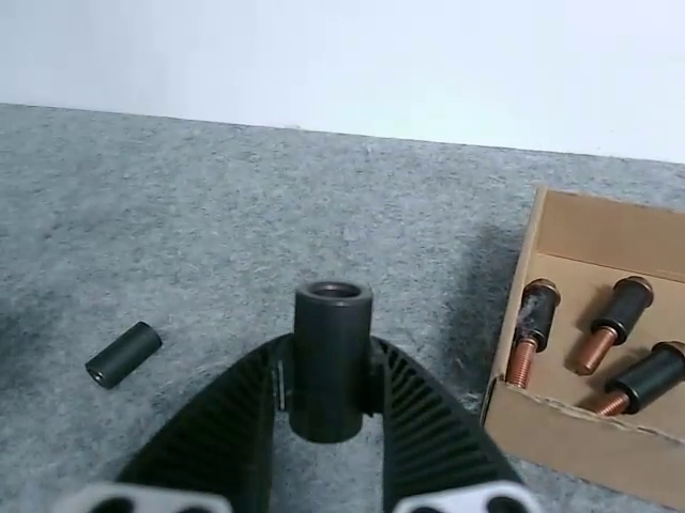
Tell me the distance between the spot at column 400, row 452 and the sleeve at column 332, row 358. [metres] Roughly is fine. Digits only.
0.03
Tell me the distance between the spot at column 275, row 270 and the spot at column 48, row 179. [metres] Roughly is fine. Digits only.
0.24
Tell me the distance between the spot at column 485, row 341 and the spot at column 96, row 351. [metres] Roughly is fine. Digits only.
0.21
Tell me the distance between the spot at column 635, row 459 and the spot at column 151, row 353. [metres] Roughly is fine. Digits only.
0.23
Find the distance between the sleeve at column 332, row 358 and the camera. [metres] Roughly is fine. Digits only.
0.11
